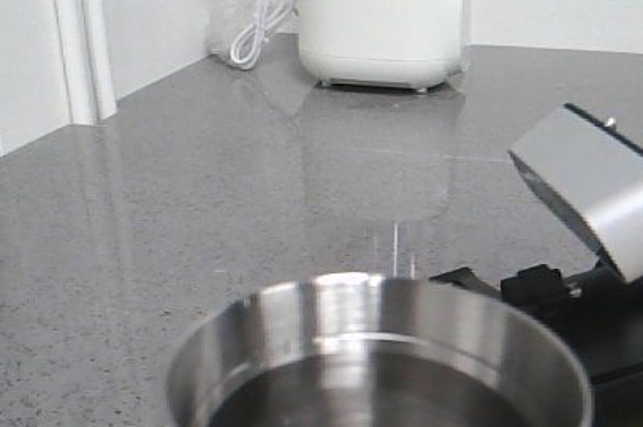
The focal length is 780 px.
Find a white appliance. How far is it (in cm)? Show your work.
Location: (384, 7)
Opposite edges: (300, 9), (469, 9)
Apparent size = 469 - 300 = 169 px
Actual size: about 20.4 cm
Depth = focal length * actual size / apparent size = 780 * 20.4 / 169 = 94.2 cm
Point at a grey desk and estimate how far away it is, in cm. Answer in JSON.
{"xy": [49, 323], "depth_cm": 44.9}
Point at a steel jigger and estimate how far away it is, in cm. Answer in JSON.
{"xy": [380, 402], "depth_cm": 10.9}
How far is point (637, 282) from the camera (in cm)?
26.3
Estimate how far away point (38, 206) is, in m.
0.604
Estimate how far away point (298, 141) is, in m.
0.772
